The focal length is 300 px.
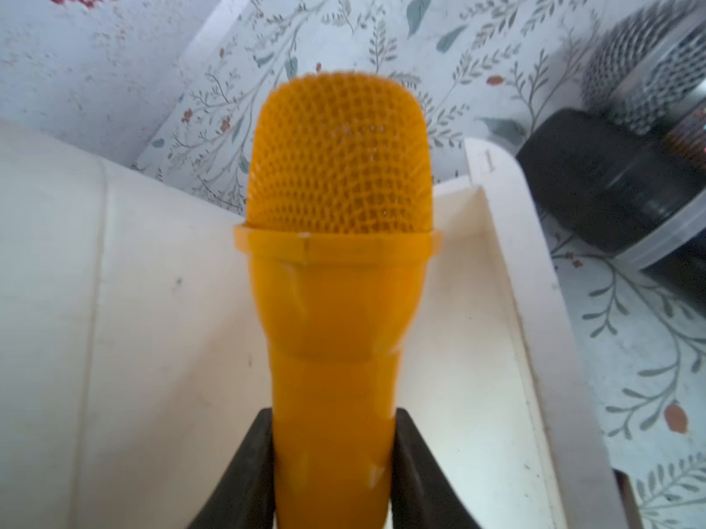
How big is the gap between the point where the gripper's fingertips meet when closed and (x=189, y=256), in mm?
79

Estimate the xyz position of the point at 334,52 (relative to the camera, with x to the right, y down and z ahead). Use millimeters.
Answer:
(-17, -175, 258)

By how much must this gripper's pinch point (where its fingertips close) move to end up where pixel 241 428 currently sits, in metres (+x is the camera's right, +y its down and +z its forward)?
(-0.041, 0.015, 0.026)

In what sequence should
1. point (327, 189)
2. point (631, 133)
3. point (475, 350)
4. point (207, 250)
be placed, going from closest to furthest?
point (327, 189) → point (207, 250) → point (631, 133) → point (475, 350)

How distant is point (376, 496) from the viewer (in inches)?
3.06

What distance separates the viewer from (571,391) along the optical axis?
9.7 cm

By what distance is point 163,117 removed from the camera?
1.200 feet

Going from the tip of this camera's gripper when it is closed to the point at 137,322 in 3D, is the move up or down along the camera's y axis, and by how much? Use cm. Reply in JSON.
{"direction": "up", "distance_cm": 3.2}

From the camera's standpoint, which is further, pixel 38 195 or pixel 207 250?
pixel 207 250

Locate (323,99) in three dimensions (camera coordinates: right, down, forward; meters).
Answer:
(-0.006, -0.032, 0.060)

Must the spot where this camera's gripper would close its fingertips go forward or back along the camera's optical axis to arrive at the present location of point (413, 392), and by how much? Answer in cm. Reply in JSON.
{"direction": "forward", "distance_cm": 9.2}

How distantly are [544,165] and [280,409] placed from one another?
0.152 m

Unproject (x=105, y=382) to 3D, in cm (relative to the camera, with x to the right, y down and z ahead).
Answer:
(-7.2, 3.2, 8.1)

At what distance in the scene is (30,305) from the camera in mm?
68

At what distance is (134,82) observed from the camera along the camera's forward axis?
1.150ft

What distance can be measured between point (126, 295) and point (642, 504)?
0.225 meters

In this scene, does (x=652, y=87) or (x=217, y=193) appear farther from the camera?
(x=217, y=193)

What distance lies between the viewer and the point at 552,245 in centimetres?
17.2

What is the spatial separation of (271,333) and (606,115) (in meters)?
0.181

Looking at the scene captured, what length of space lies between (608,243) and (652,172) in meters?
0.030

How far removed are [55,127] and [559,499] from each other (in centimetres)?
54.2

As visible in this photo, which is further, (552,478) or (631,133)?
(631,133)

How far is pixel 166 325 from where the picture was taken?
10.0 centimetres

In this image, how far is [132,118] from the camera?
1.231ft

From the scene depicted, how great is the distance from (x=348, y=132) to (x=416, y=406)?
16.9 cm

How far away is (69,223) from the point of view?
78 mm

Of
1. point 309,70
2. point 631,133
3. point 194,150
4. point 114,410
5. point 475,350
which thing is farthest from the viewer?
point 194,150
